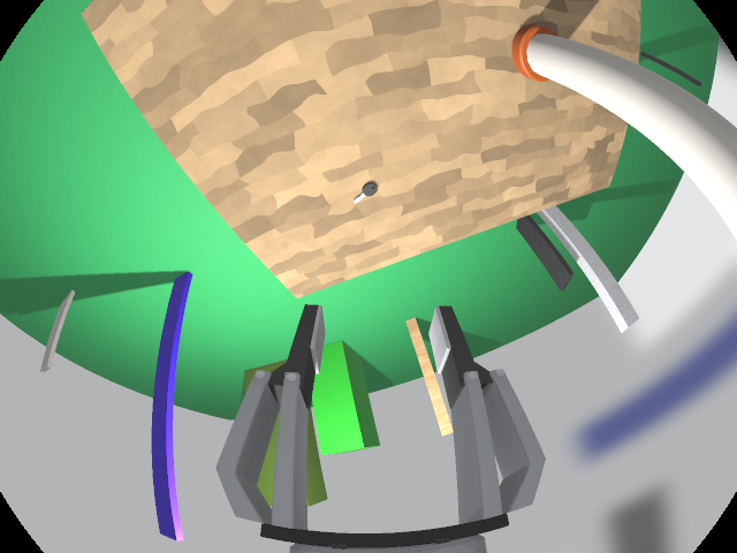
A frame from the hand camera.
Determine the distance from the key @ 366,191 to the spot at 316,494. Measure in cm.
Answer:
272.8 cm
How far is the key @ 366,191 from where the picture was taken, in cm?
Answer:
38.2 cm
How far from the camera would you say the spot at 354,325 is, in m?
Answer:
2.335 m
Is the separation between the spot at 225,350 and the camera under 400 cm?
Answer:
Yep
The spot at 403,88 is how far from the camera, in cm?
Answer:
26.9 cm
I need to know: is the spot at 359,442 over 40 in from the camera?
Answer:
Yep
